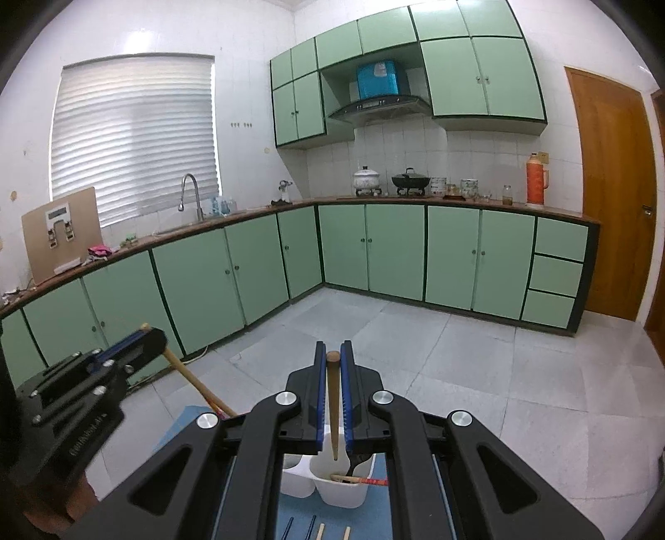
What's the straight distance from the holder at pixel (341,489) over to the surface at (165,310)? 1.39 m
How far away does the surface at (452,367) sit from the point where this was shot? 1.19 m
What depth does the camera see the surface at (439,210) at? 1.49 m
